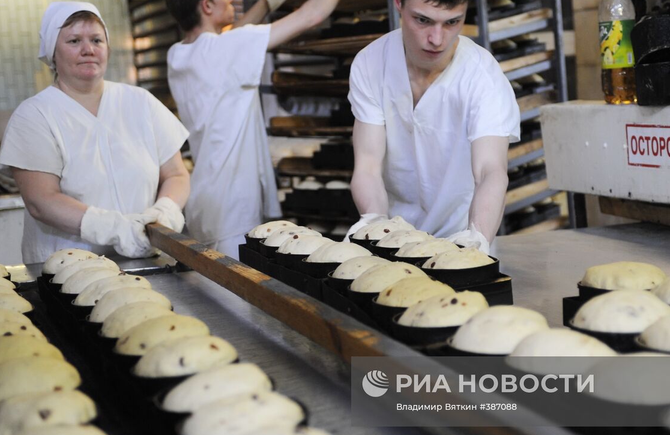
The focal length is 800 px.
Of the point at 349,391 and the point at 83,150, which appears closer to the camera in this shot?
the point at 349,391

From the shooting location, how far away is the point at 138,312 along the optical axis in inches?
58.2

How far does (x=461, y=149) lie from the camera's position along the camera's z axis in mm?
2584

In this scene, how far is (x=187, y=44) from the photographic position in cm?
376

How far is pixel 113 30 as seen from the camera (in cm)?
709

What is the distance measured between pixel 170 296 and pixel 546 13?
8.66 ft

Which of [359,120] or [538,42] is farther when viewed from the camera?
[538,42]

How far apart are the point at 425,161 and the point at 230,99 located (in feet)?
4.53

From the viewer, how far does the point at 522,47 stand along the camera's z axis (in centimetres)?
388

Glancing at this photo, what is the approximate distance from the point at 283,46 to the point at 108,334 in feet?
9.64

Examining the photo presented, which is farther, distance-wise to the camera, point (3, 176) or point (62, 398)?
point (3, 176)

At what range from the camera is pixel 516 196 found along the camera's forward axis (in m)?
3.83

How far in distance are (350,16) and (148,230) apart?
6.24ft

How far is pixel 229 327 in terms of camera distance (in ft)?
5.67

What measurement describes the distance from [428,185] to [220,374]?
1.63 m

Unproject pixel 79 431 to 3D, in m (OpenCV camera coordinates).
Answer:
(-0.33, 0.27, 1.03)

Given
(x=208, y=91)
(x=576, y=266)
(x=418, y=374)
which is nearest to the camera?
(x=418, y=374)

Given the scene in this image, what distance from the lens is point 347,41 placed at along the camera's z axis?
378cm

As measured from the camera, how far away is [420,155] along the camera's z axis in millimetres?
2635

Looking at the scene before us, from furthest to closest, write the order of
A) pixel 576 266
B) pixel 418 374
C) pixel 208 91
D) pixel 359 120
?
pixel 208 91 → pixel 359 120 → pixel 576 266 → pixel 418 374

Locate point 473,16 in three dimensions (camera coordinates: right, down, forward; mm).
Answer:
(648, -941, 3729)

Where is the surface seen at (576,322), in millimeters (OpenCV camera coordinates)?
(404, 176, 1331)

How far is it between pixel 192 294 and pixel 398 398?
1.01 meters
